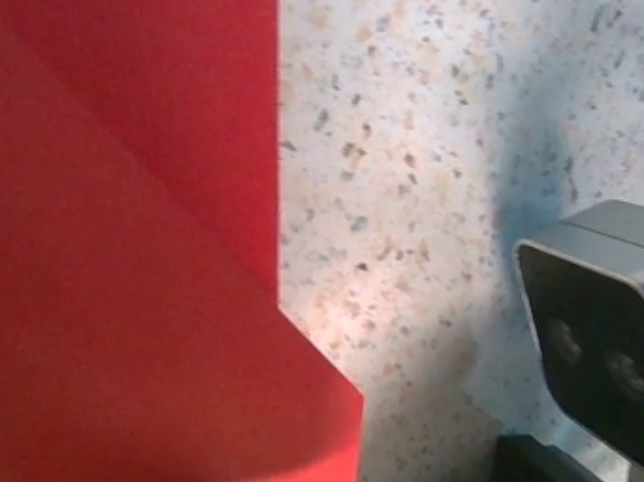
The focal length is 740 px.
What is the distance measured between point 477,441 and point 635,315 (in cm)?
7.0

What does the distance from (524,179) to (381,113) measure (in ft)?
0.161

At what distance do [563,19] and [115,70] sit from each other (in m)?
0.102

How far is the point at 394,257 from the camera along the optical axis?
13.4 cm

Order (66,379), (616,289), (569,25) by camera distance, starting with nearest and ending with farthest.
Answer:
(66,379)
(616,289)
(569,25)

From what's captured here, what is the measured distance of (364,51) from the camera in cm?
11.6

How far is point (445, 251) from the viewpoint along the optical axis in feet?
0.474

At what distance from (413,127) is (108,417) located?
0.072 m

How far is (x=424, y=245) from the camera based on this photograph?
13.9 centimetres

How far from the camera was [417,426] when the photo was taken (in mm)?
154

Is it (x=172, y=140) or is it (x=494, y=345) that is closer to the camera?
(x=172, y=140)

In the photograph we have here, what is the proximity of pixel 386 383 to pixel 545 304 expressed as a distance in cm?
3.5

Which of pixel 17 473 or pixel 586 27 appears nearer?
pixel 17 473

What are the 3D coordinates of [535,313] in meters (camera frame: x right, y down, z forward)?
(0.043, 0.015, 0.147)

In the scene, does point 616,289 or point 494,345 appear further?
point 494,345

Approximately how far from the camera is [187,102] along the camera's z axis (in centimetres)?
9.4

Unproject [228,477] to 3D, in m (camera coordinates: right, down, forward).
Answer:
(-0.012, 0.031, 0.093)

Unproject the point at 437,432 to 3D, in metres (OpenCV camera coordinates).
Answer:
(0.026, 0.043, 0.161)

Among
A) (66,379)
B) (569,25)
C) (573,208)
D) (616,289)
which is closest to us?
(66,379)

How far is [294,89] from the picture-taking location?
10.8cm

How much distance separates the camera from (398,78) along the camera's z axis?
0.122 metres

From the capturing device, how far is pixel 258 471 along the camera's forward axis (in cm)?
9.5
